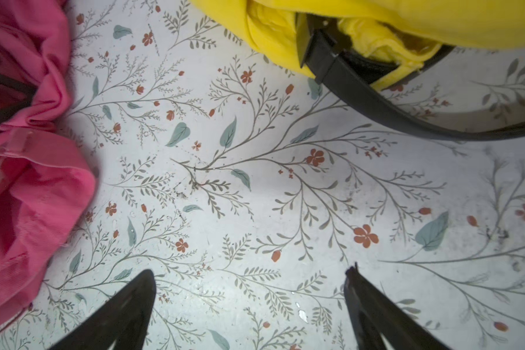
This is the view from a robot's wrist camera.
[request] Horizontal and vertical move so the jaws point at the black belt located at (345,71)? (Unit: centimeters)
[reply] Right by 6.7 cm, then up by 8.5 cm.
[request] how far ahead along the gripper direction is the black belt located at (345,71)
(Unit: centimeters)
[reply] Approx. 9.4 cm.
